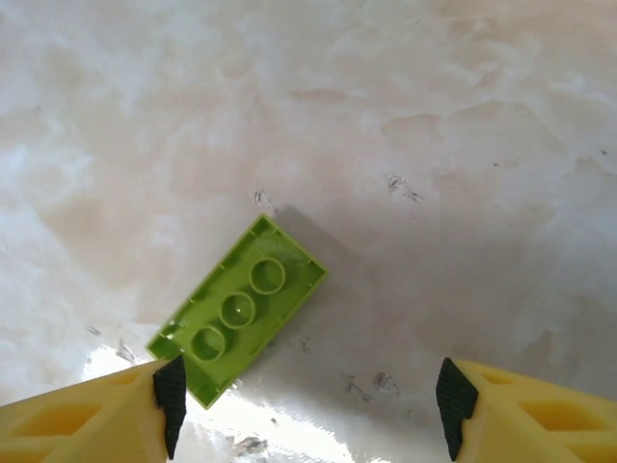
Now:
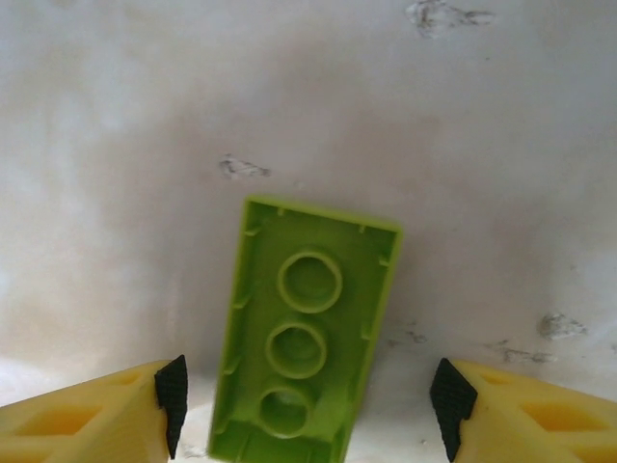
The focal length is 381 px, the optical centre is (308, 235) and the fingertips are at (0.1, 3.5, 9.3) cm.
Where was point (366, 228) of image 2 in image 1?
[311, 262]
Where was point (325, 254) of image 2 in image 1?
[283, 265]
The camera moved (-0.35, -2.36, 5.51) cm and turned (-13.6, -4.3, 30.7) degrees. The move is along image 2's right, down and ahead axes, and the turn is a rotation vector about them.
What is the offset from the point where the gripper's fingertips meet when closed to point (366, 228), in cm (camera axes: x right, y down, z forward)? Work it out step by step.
In image 1: (311, 262)
Lens distortion: small
Without the rotation = (311, 262) rotated by (13.6, 4.3, -30.7) degrees = (328, 162)
Disparity in y = 162 - 228 = -66 px
Pixels from centre = 162 - 235 = -73 px
Depth = (focal length × move down - pixels from centre × move ahead) / disparity = (381 × (-2.36) - (-73) × 5.51) / (-66) = (-899.16 - (-402.23)) / (-66) = -496.93 / (-66) = 7.5 cm
Right of the camera = (x - centre x) × depth / focal length = (366 - 308) × 7.5 / 381 = 1.1 cm
Down from the camera = (y - centre y) × depth / focal length = (228 - 235) × 7.5 / 381 = -0.1 cm
Offset = (right, down, depth) - fingertips = (1.1, -0.1, 7.5) - (0.1, 3.5, 9.3) = (1.0, -3.6, -1.8) cm
Between the fingers? no
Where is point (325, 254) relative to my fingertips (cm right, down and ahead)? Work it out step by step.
In image 1: (283, 265)
Lens distortion: small
Without the rotation = (283, 265) rotated by (13.6, 4.3, -30.7) degrees = (305, 179)
Disparity in y = 179 - 254 = -75 px
Pixels from centre = 179 - 235 = -56 px
Depth = (focal length × move down - pixels from centre × move ahead) / disparity = (381 × (-2.36) - (-56) × 5.51) / (-75) = (-899.16 - (-308.56)) / (-75) = -590.6 / (-75) = 7.9 cm
Right of the camera = (x - centre x) × depth / focal length = (325 - 308) × 7.9 / 381 = 0.4 cm
Down from the camera = (y - centre y) × depth / focal length = (254 - 235) × 7.9 / 381 = 0.4 cm
Offset = (right, down, depth) - fingertips = (0.4, 0.4, 7.9) - (0.1, 3.5, 9.3) = (0.3, -3.1, -1.4) cm
Between the fingers? no
